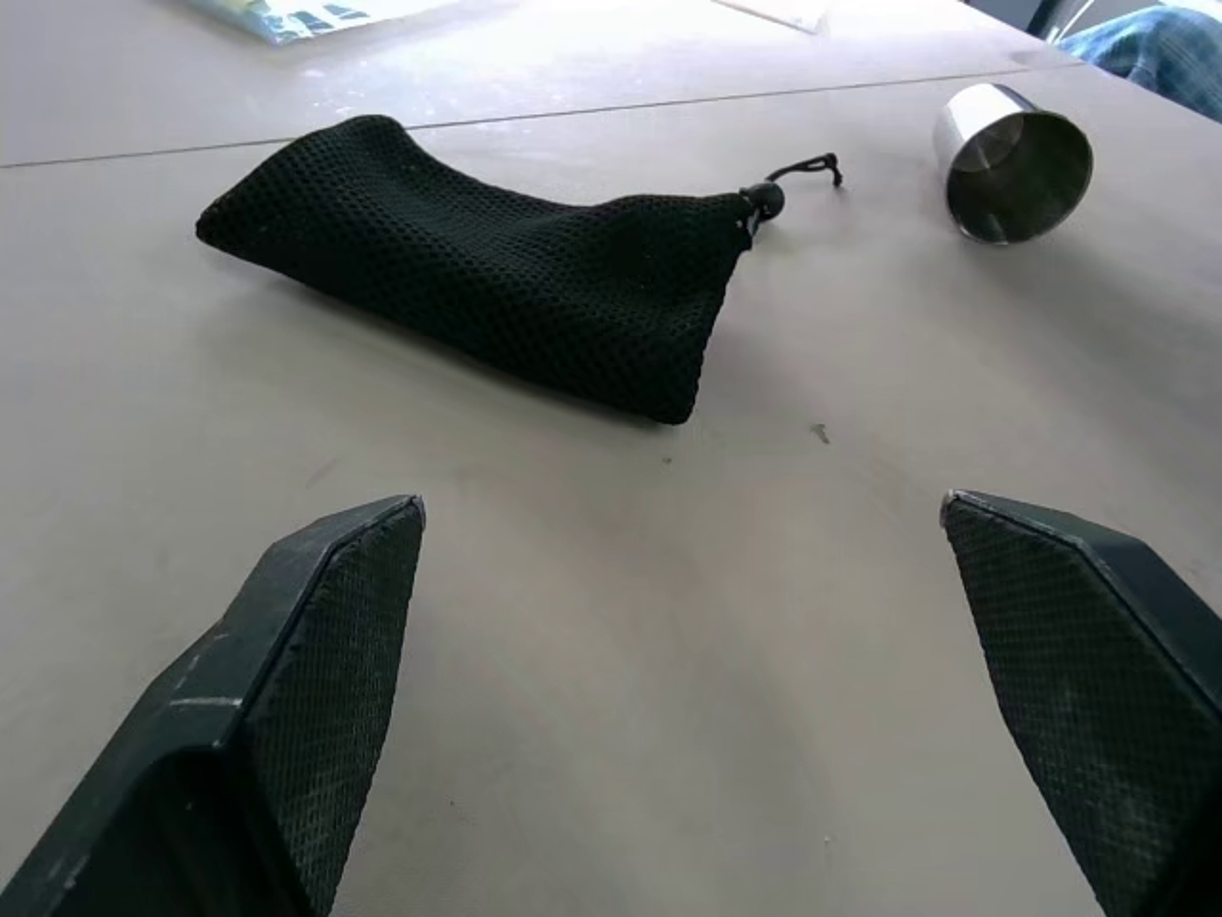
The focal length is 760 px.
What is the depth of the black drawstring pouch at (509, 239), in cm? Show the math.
Real size ≈ 13.6 cm
Endpoints: (264, 163), (720, 304)
Size in the image = √((720 − 264)² + (304 − 163)²) = 477 px
Distance = focal length × real size / size in the image = 760 × 13.6 / 477 = 21.7 cm
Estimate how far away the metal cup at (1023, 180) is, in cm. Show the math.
Real size ≈ 7.2 cm
Endpoints: (933, 134), (1074, 207)
Size in the image = √((1074 − 933)² + (207 − 134)²) = 159 px
Distance = focal length × real size / size in the image = 760 × 7.2 / 159 = 34.4 cm
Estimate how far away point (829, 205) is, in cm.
33.3
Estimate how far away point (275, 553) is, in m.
0.076
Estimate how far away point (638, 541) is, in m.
0.176
